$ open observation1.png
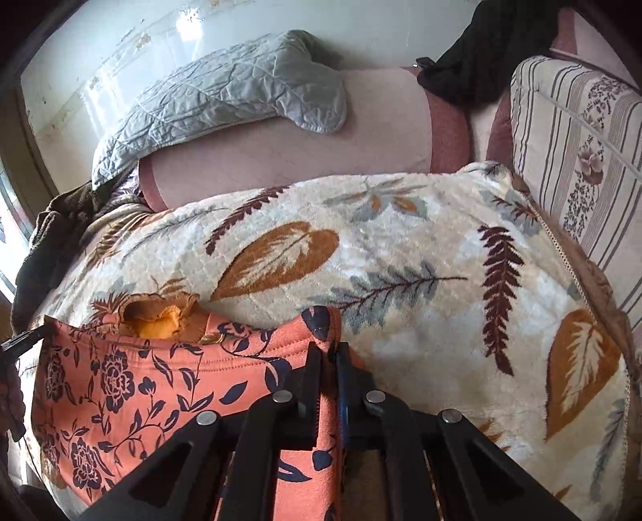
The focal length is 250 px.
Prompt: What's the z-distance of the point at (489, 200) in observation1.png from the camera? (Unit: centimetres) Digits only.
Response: 32.8

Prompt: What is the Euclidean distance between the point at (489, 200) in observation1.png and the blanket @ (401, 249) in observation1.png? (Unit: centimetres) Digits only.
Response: 21.1

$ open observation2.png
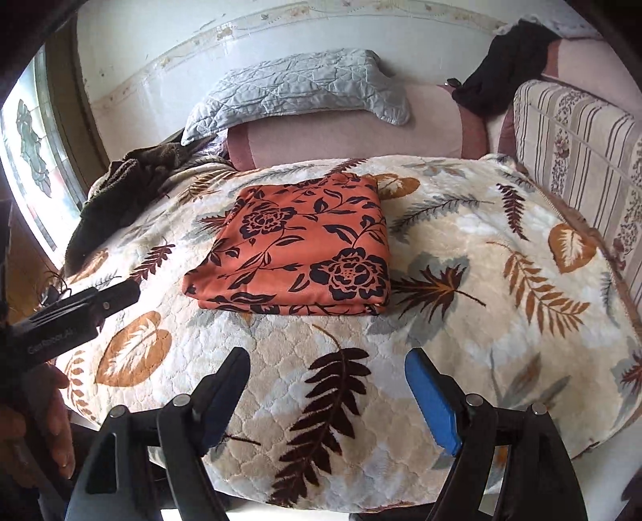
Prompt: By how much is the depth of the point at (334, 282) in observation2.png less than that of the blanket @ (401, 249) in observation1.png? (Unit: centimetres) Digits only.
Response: 4.4

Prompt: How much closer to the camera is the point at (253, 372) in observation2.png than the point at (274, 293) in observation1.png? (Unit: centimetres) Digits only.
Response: 4.9

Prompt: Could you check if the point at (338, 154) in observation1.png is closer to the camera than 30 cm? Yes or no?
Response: no

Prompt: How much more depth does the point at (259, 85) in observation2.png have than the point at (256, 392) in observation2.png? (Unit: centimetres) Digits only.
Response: 26.9

